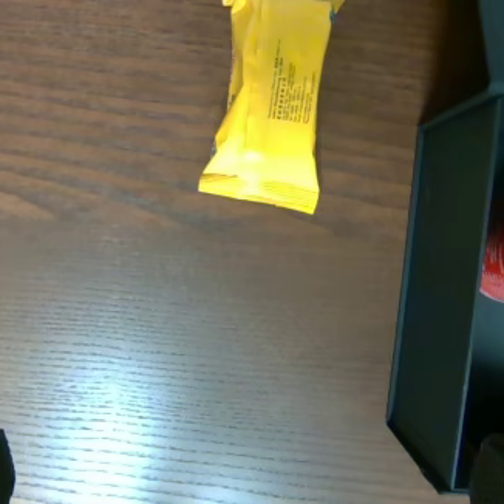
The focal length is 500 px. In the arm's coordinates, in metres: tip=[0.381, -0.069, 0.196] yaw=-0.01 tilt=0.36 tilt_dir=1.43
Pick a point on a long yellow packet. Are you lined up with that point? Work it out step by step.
Long yellow packet: at (260, 169)
Spot straight below the gripper: (220, 303)
Gap right in the image ≈ 0.020 m
Gap up in the image ≈ 0.075 m
Image right, in the arm's axes = (cos(yaw), sin(yaw)) = (cos(-0.01), sin(-0.01)) = (1.000, -0.010)
Image up, in the arm's axes = (-sin(yaw), cos(yaw)) = (0.010, 1.000)
Move = gap right · image right + gap up · image up = 0.020 · (1.000, -0.010) + 0.075 · (0.010, 1.000) = (0.021, 0.075) m
New position = tip + move = (0.381, -0.069) + (0.021, 0.075) = (0.402, 0.006) m
Distance to move = √(0.021² + 0.075²) = 0.078 m
Lined up (within 0.02 m)? 0.078 ≥ 0.02, so no
